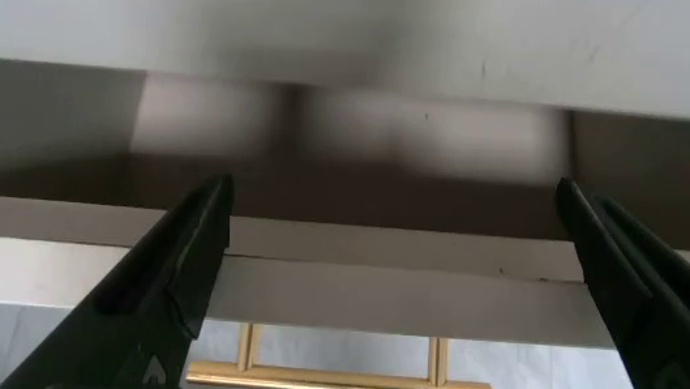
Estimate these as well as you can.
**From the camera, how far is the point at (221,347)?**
It's 28.5 inches away.

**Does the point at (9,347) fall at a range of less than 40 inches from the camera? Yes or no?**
yes

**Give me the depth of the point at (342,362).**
It's 24.5 inches away.

